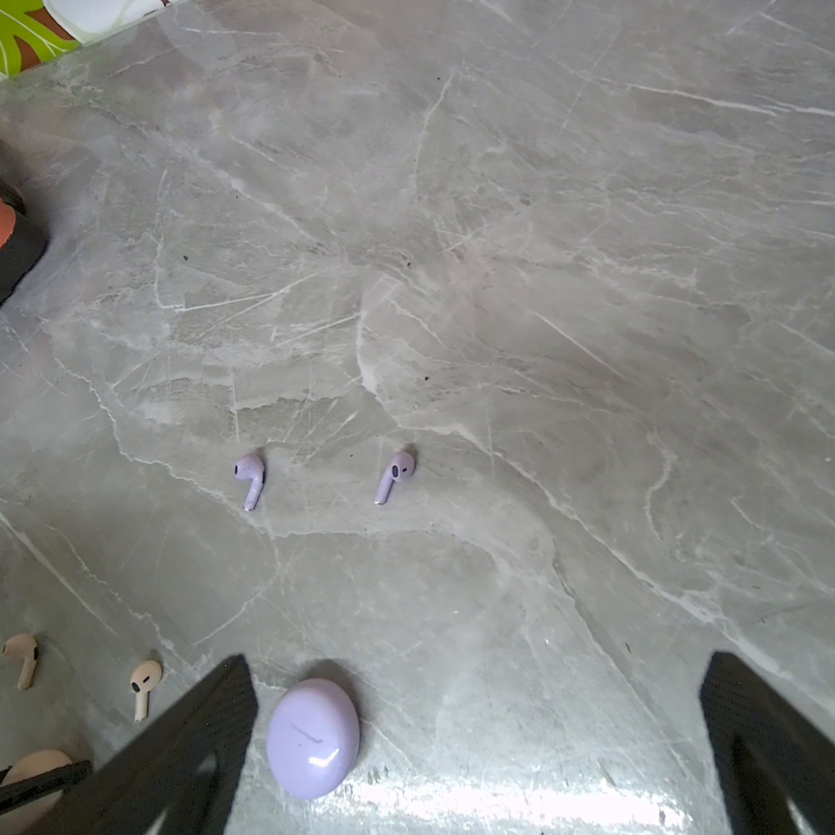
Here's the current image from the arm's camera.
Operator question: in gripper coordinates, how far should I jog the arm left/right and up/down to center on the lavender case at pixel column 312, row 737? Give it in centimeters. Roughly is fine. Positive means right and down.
-8, 15

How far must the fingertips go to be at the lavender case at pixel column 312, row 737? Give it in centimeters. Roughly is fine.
18

